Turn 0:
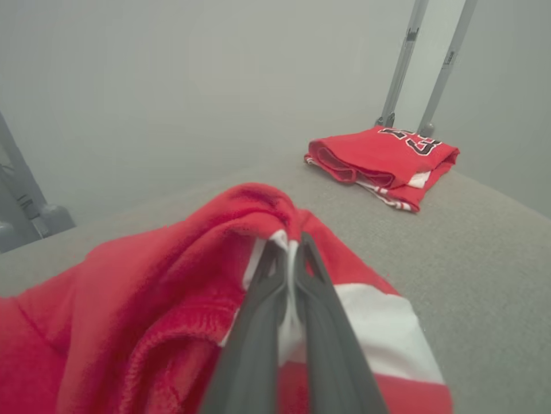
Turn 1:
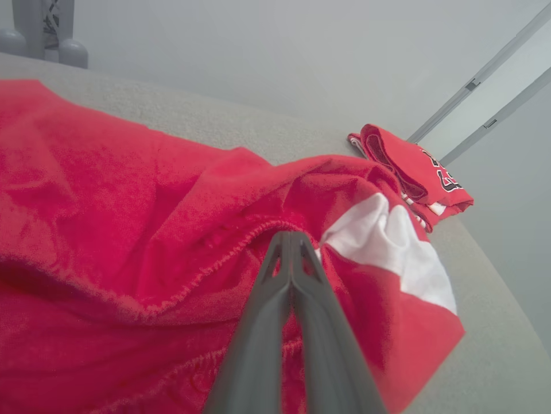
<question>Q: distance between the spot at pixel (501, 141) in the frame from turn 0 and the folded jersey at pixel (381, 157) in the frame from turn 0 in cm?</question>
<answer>63.3 cm</answer>
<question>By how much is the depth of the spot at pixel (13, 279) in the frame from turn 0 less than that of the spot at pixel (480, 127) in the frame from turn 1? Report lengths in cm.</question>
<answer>61.9 cm</answer>
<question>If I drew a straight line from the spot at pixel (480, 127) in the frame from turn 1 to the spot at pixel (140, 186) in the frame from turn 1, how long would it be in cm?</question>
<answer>104.4 cm</answer>
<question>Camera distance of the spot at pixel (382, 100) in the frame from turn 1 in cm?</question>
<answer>77.5 cm</answer>
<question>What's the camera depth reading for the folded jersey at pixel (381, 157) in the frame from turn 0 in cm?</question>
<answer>37.5 cm</answer>
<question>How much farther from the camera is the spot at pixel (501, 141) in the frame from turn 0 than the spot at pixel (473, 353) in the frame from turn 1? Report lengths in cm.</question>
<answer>50.7 cm</answer>
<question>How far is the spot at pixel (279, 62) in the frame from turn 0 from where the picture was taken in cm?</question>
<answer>62.7 cm</answer>
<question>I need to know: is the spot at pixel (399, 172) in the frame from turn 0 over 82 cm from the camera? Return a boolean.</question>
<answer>False</answer>
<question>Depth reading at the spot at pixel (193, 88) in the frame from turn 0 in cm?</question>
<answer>54.8 cm</answer>
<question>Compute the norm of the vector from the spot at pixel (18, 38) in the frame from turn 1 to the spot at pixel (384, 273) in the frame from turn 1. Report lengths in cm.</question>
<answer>57.8 cm</answer>
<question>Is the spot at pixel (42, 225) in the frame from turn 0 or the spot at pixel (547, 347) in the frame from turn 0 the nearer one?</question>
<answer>The spot at pixel (547, 347) in the frame from turn 0</answer>
